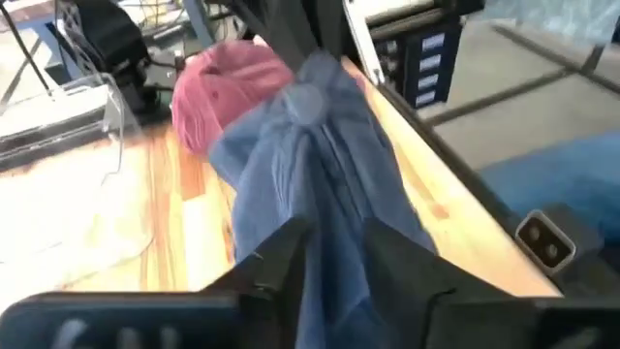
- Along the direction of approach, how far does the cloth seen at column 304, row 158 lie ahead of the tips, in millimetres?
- 10 millimetres
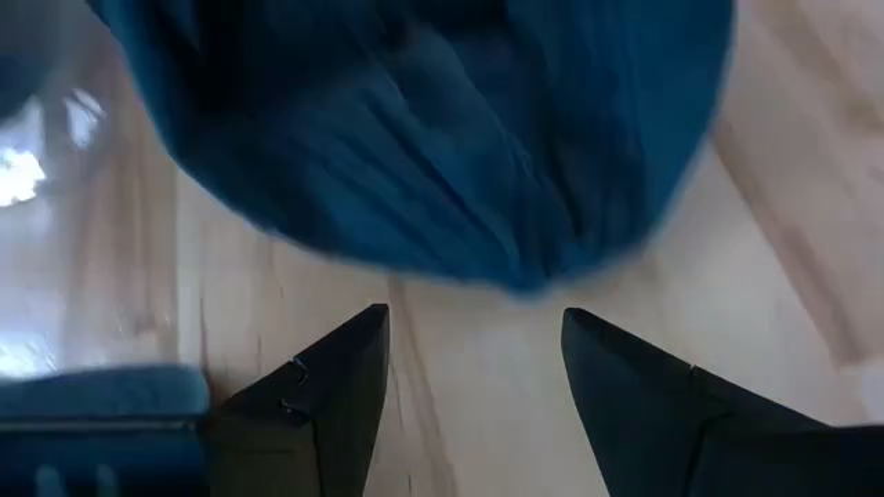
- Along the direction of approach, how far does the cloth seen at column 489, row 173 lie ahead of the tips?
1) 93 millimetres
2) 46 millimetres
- 2)
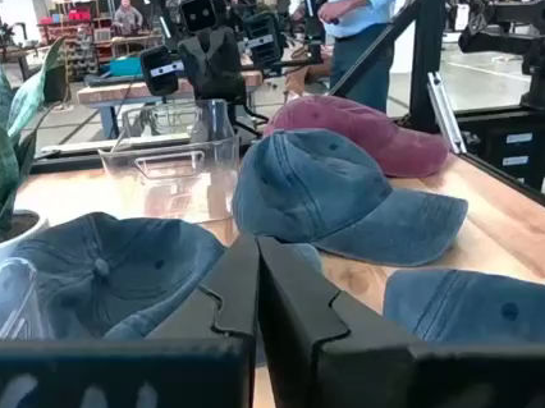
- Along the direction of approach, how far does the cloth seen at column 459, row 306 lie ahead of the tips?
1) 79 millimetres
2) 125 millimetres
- 2)
